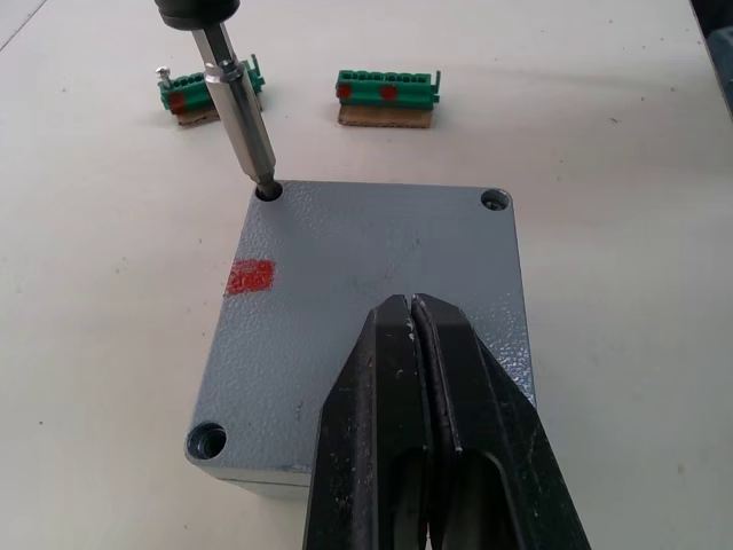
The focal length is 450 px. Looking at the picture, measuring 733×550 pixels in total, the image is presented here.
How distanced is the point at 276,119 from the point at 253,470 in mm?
177

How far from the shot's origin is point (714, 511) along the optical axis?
0.133 m

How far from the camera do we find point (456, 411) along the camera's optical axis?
61mm

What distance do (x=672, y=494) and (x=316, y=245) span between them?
0.131 metres

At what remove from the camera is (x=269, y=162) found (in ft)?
0.375

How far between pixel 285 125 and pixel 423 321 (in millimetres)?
164

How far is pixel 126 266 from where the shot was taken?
17.8 centimetres

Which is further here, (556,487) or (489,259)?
(489,259)

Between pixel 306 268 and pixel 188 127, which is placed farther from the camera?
pixel 188 127

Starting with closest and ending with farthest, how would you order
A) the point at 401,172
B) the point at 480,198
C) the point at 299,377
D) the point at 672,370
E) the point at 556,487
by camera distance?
the point at 556,487
the point at 299,377
the point at 480,198
the point at 672,370
the point at 401,172

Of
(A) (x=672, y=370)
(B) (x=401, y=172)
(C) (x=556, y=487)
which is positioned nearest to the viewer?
(C) (x=556, y=487)

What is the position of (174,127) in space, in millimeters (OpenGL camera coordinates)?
(-95, 71, -219)

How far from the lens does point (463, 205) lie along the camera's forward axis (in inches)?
4.78

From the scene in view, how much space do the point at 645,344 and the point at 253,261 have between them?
139 mm

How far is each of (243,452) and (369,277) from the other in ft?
0.156

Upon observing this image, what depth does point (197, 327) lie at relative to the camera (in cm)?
16.3

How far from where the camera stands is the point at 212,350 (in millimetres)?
101

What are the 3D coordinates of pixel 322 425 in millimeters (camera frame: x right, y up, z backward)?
(-6, -21, -62)

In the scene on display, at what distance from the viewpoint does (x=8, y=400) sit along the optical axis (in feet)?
0.507

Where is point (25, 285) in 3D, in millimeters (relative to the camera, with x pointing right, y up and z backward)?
(-136, -5, -177)

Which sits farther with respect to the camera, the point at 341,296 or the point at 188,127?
the point at 188,127

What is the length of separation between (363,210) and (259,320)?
4.0 cm

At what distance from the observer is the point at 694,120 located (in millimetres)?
221
